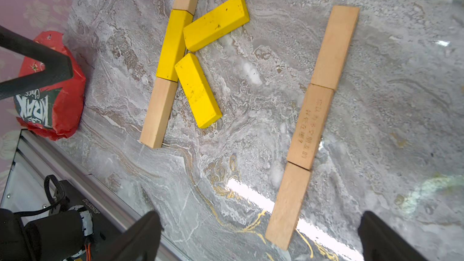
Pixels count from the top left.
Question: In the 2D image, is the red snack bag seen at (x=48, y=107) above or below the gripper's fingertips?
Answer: above

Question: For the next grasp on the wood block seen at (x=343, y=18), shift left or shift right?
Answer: right

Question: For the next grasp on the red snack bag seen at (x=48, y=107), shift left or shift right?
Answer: left

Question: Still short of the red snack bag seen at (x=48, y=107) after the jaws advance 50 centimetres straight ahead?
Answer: no

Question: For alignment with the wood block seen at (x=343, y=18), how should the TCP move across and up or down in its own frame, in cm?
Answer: right by 8.0 centimetres and up by 7.1 centimetres

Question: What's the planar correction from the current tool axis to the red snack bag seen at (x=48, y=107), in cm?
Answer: left by 34.9 centimetres and down by 6.5 centimetres

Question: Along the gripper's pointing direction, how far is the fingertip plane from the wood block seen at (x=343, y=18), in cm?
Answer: 14.8 centimetres

